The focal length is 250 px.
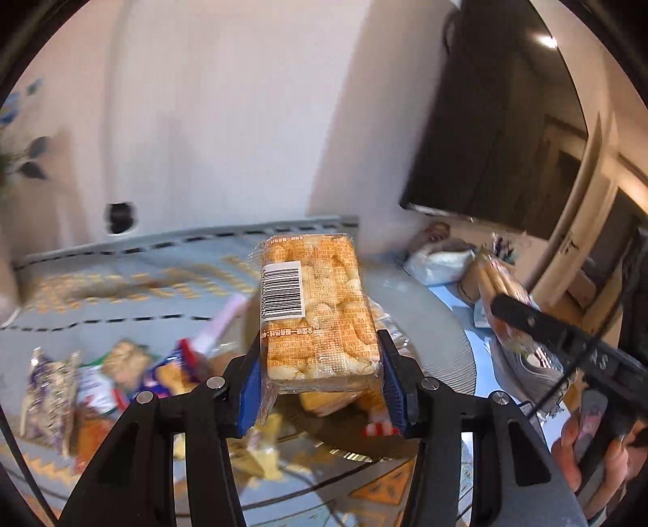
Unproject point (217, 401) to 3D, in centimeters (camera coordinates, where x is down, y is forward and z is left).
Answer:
(4.2, 6.8, 3.3)

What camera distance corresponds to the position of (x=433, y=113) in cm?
24.6

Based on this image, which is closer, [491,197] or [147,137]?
[147,137]

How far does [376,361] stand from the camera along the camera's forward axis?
0.093 meters

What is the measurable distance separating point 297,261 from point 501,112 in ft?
1.373

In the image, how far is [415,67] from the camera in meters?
0.269

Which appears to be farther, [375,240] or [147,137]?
[375,240]

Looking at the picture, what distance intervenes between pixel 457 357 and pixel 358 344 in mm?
220

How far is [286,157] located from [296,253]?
25.0cm

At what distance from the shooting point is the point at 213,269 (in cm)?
30.0

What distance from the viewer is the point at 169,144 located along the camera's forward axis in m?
0.241

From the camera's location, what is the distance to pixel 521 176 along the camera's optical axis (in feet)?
1.232

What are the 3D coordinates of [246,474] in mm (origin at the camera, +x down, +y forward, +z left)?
(185, 163, 68)

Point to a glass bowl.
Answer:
(442, 324)

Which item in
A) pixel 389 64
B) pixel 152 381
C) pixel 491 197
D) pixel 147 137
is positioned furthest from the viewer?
pixel 491 197

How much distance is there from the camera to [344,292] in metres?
0.110

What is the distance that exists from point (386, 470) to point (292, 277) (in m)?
0.232

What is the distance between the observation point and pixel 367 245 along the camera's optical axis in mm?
488
